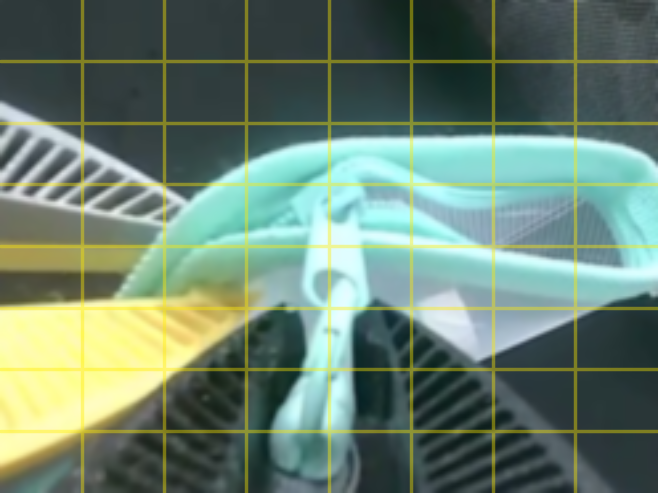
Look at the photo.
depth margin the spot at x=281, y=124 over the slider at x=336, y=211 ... 12 in
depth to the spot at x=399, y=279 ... 6 in
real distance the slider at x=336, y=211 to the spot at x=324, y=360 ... 1 in
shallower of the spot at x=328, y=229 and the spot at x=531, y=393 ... the spot at x=328, y=229
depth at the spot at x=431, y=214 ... 6 in
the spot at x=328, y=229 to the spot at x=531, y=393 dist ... 12 in
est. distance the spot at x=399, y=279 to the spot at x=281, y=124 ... 11 in
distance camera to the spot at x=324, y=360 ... 5 in
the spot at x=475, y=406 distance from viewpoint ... 4 in
